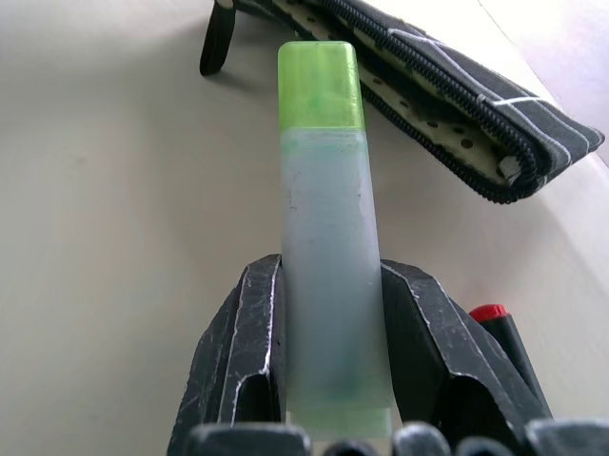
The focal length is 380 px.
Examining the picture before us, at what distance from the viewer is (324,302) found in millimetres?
83

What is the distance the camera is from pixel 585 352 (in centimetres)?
13.5

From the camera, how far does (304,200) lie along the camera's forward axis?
90 mm

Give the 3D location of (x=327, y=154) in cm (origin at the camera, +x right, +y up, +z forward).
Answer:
(0.7, 1.8, 9.4)

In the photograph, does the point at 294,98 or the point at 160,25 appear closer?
the point at 294,98

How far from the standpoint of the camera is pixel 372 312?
8.3 centimetres

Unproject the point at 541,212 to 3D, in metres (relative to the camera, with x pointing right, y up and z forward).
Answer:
(0.105, 0.007, 0.162)

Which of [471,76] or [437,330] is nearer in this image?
[437,330]

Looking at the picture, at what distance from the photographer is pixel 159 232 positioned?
0.471 feet

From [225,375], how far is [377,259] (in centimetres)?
4.5

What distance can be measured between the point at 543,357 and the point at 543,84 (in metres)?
0.149

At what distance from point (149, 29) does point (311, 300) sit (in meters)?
0.182

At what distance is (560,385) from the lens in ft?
0.421

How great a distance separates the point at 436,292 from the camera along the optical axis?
71 mm

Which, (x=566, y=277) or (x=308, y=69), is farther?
(x=566, y=277)

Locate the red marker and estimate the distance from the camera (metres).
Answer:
(496, 324), 0.127 metres

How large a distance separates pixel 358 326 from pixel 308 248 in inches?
0.80

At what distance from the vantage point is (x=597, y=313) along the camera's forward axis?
5.63 inches
